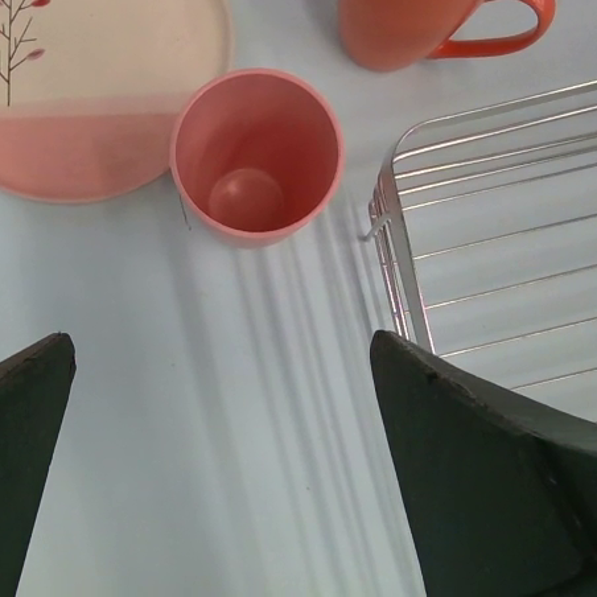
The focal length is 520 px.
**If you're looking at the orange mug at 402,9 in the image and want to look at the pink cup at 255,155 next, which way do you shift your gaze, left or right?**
Left.

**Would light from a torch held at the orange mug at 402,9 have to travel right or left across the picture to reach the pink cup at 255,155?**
Left.

